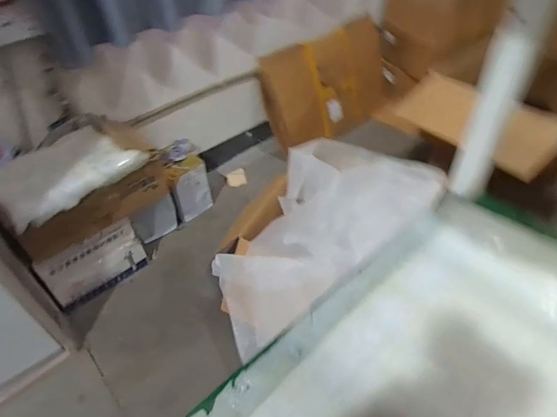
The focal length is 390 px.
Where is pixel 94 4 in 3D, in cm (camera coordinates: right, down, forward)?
(-60.4, -67.2, 128.4)

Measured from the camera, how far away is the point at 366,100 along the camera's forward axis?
7.412 feet

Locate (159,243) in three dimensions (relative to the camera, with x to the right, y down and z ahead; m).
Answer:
(-0.516, 0.151, 1.699)

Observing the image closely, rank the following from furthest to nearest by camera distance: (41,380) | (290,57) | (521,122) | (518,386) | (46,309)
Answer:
(290,57) > (46,309) > (41,380) > (521,122) > (518,386)

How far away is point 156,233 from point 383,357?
4.561ft

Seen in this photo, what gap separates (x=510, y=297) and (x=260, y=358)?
13.60 inches

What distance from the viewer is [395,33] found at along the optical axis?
2.320 m

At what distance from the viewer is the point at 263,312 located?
1158 mm

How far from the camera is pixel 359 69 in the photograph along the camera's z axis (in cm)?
214.4

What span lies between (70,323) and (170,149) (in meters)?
0.790

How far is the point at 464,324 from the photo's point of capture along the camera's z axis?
19.95 inches

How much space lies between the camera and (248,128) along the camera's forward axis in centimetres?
204.8

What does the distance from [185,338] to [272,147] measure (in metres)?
1.139

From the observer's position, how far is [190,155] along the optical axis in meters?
1.715

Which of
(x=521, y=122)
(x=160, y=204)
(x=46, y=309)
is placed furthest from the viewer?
(x=160, y=204)

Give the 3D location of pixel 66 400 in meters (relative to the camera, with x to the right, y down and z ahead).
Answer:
(-0.673, 0.608, 1.250)

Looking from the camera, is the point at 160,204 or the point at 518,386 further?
the point at 160,204

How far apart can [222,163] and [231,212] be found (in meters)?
0.356

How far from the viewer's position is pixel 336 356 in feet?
1.599

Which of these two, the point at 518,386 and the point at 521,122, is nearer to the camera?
the point at 518,386

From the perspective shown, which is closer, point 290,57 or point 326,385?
point 326,385

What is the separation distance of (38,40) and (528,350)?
139.9cm

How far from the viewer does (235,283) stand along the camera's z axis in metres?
1.237
